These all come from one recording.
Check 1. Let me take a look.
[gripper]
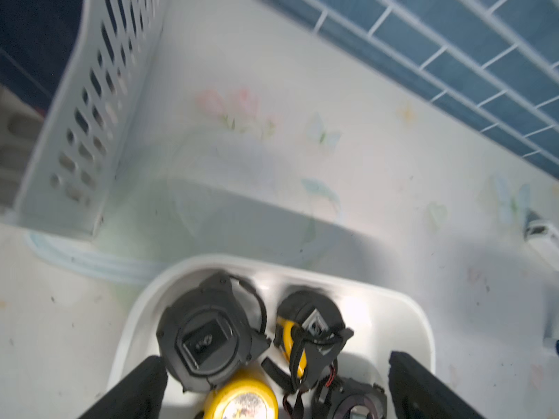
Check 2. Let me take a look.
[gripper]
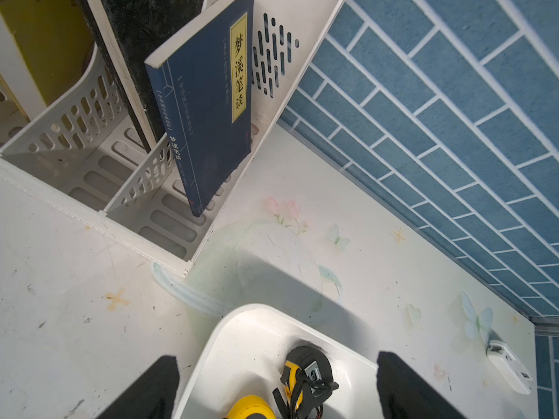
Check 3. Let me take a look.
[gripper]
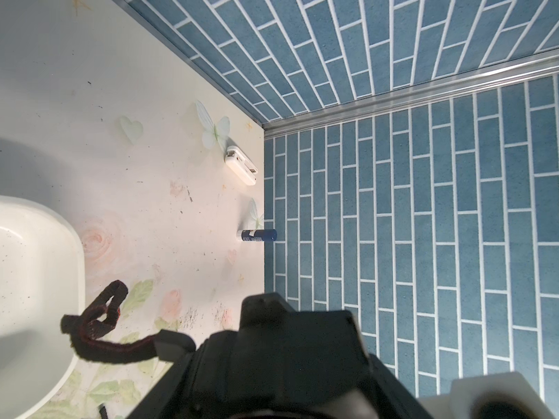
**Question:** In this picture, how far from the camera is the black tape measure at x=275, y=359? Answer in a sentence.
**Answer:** The black tape measure at x=275, y=359 has a depth from the camera of 7.5 centimeters.

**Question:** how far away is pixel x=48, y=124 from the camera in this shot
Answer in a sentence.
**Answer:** Measured from the camera, pixel x=48, y=124 is 25.4 centimeters away.

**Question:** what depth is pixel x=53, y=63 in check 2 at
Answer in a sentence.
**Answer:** From the lens, pixel x=53, y=63 in check 2 is about 19.6 centimeters away.

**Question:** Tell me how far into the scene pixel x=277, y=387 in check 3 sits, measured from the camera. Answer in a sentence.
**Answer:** As far as I can tell, pixel x=277, y=387 in check 3 is 6.6 centimeters from the camera.

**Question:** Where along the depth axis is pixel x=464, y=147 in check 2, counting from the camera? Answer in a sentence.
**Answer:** Pixel x=464, y=147 in check 2 sits 34.5 centimeters from the camera.

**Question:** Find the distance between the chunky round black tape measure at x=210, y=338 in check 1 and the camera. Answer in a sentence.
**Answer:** Relative to the camera, the chunky round black tape measure at x=210, y=338 in check 1 sits at a depth of 16.2 centimeters.

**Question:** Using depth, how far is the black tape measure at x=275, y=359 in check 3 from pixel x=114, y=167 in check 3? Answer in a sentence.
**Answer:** In the real scene, the black tape measure at x=275, y=359 in check 3 and pixel x=114, y=167 in check 3 are separated by 33.7 centimeters, point to point.

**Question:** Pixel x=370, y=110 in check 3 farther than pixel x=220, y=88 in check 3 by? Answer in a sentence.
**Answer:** Relative to pixel x=220, y=88 in check 3, pixel x=370, y=110 in check 3 is further back by 8.8 centimeters.

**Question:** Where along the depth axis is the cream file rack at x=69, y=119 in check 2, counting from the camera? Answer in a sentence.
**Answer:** Seen from the camera, the cream file rack at x=69, y=119 in check 2 lies at a depth of 22.6 centimeters.

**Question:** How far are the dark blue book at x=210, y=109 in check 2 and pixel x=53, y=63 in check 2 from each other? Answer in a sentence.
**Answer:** The estimated distance from pixel x=53, y=63 in check 2 to the dark blue book at x=210, y=109 in check 2 is 12.4 centimeters.

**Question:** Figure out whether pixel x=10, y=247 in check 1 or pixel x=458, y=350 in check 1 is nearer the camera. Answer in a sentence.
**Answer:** Comparing pixel x=458, y=350 in check 1 and pixel x=10, y=247 in check 1, the smaller distance from the camera belongs to pixel x=10, y=247 in check 1.

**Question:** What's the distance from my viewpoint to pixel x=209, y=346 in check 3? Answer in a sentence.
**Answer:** The z-distance from the camera to pixel x=209, y=346 in check 3 is 8.4 centimeters.

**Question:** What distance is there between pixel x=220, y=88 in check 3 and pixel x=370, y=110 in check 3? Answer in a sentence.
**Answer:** The real-world distance between pixel x=220, y=88 in check 3 and pixel x=370, y=110 in check 3 is approximately 37.4 centimeters.

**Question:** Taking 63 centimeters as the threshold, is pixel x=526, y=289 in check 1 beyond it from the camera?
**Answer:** no

